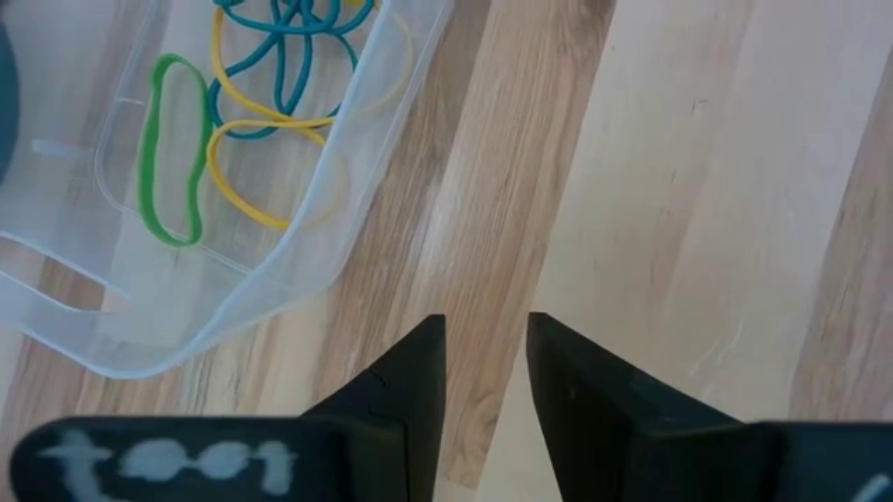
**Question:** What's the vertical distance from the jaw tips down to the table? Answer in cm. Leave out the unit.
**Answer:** 5.8

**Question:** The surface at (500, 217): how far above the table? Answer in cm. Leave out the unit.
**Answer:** 0.0

